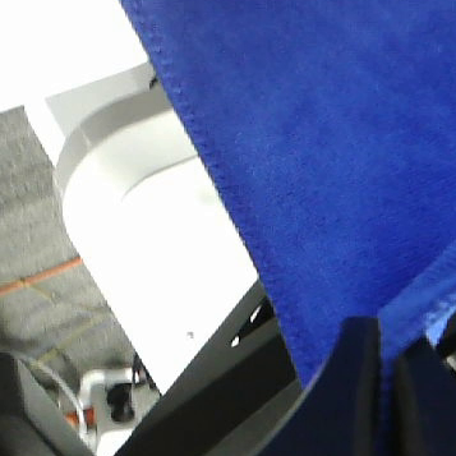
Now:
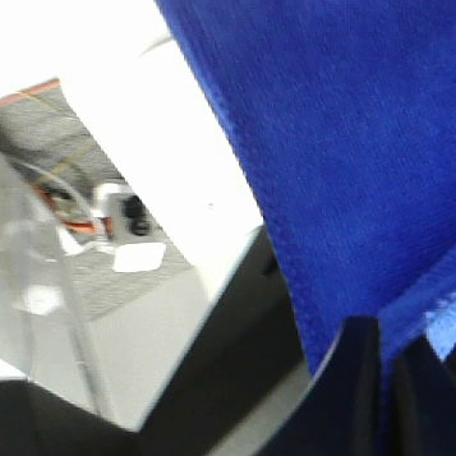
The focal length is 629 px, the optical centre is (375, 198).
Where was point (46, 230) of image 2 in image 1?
hidden
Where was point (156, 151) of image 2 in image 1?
[142, 276]
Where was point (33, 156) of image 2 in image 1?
[24, 345]
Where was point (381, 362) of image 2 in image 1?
on the gripper
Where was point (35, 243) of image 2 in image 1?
hidden
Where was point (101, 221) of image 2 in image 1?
[83, 412]
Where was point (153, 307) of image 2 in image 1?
out of view
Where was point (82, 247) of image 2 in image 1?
hidden
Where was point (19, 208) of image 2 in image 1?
hidden
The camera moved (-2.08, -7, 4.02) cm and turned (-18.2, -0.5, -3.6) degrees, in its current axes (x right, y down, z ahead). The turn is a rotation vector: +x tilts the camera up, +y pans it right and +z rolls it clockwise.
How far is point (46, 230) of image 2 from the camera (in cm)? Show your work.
In image 1: hidden, so can't triangulate
Depth ≈ 116.8 cm
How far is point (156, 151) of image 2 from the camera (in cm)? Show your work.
In image 1: (142, 276)
Lens distortion: small
Corrected for the turn = (142, 276) rotated by (18.2, 0.5, 3.6) degrees = (147, 59)
Parallax in y = 59 - 151 = -92 px
Pixels from centre = 59 - 198 = -139 px
Depth = (focal length × move down - pixels from centre × move ahead) / parallax = (629 × (-7) - (-139) × 4.02) / (-92) = (-4403 - (-558.78)) / (-92) = -3844.22 / (-92) = 41.8 cm
